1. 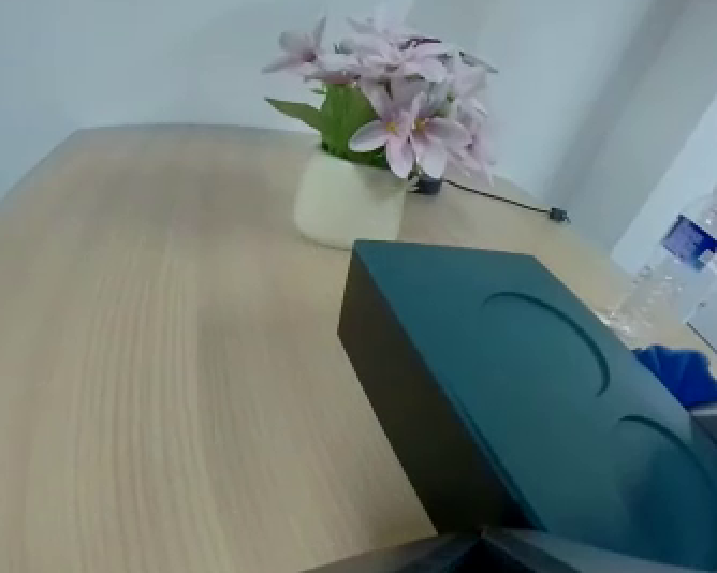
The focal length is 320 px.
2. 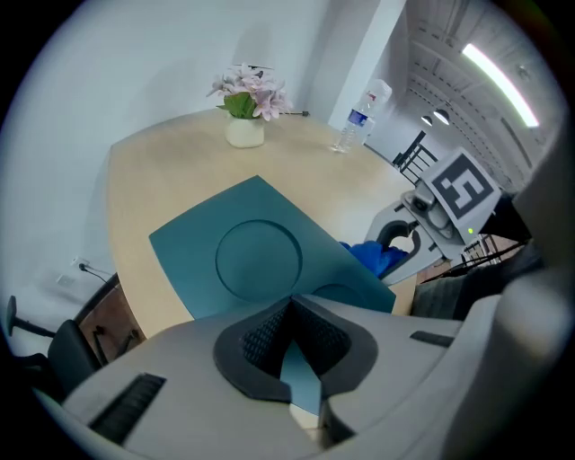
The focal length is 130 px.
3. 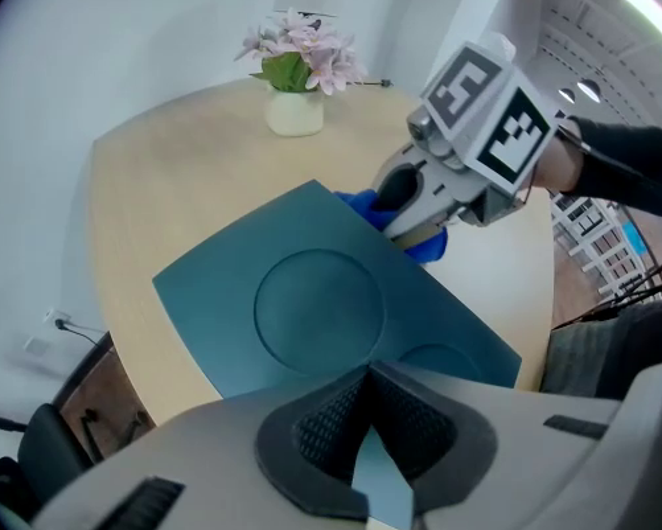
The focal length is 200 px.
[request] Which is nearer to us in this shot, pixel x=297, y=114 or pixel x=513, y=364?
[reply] Weighing pixel x=297, y=114 against pixel x=513, y=364 for camera distance, the nearer is pixel x=513, y=364.
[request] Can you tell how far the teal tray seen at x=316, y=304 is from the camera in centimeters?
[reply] Measured from the camera, the teal tray seen at x=316, y=304 is 12.1 cm away.
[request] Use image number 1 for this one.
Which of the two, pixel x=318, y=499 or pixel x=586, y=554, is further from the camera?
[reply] Checking pixel x=318, y=499 against pixel x=586, y=554, the farther from the camera turns out to be pixel x=318, y=499.
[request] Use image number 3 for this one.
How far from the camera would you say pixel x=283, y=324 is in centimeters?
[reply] Pixel x=283, y=324 appears at a camera distance of 11.3 cm.
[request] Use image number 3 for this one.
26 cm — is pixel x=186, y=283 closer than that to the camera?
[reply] yep
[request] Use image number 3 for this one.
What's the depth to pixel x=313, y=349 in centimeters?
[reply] Pixel x=313, y=349 is at a depth of 10.8 cm.
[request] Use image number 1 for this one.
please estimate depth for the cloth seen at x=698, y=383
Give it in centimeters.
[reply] The cloth seen at x=698, y=383 appears at a camera distance of 12.0 cm.
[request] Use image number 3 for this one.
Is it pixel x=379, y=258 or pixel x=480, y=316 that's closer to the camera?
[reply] When pixel x=379, y=258 and pixel x=480, y=316 are compared by distance to the camera, the closer is pixel x=379, y=258.
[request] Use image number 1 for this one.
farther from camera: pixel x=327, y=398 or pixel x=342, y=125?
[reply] Depth comparison of pixel x=327, y=398 and pixel x=342, y=125: the farther is pixel x=342, y=125.
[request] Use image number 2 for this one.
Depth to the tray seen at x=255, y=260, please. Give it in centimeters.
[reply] Seen from the camera, the tray seen at x=255, y=260 lies at a depth of 11.7 cm.
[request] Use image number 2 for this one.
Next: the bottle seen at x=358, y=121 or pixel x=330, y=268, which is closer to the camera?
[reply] The bottle seen at x=358, y=121 and pixel x=330, y=268 differ in depth, and the closer of them is pixel x=330, y=268.
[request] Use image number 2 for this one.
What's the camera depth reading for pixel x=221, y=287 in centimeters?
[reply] The distance between the camera and pixel x=221, y=287 comes out to 9.6 cm.
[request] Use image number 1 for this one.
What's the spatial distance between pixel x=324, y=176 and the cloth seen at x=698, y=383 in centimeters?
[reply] Pixel x=324, y=176 and the cloth seen at x=698, y=383 are 32.1 cm apart.
